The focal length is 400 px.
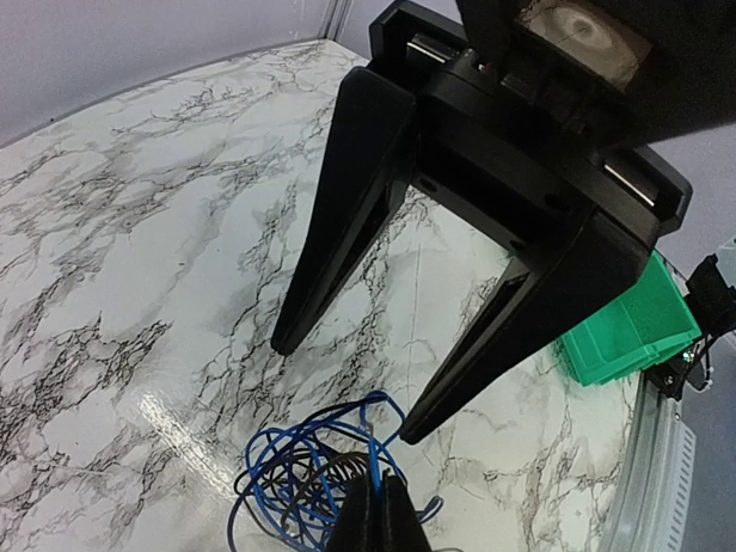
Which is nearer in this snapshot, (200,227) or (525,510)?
(525,510)

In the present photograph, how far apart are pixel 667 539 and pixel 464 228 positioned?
0.40 m

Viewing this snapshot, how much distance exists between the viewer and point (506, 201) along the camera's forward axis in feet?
0.42

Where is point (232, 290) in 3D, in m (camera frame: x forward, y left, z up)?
(0.302, 0.105, -0.011)

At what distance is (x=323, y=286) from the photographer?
4.29 inches

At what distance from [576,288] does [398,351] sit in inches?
9.26

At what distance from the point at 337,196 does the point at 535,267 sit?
54 millimetres

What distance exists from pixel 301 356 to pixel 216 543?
0.472 ft

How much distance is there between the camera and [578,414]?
326mm

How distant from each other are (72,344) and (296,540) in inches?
8.03

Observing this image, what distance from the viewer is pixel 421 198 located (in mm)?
440

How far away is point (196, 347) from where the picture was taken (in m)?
0.27

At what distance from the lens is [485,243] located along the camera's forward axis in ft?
1.40

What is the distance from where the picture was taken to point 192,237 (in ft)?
1.05

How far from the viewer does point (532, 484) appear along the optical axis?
0.893ft

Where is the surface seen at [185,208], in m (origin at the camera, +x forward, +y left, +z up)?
(0.337, 0.165, 0.061)

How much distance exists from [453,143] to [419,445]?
0.23 meters

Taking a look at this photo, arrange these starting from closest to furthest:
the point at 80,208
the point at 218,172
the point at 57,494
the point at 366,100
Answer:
the point at 366,100, the point at 57,494, the point at 80,208, the point at 218,172

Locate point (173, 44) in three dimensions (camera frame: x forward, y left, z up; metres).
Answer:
(0.459, 0.273, 0.325)

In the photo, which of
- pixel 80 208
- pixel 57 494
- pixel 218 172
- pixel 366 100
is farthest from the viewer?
pixel 218 172

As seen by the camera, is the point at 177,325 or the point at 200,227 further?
the point at 200,227

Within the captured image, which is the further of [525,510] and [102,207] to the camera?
[102,207]

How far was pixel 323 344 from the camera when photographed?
29.8 centimetres
